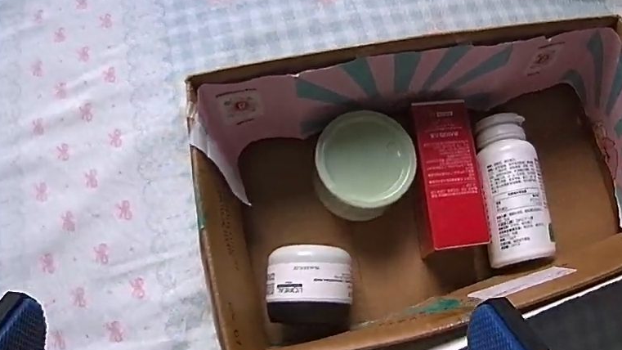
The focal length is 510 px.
| width across the pale green round lid | 6.7 cm |
| camera depth of the white jar seen at (505, 159) | 31.5 cm |
| the pale green round lid z distance from camera | 32.5 cm |
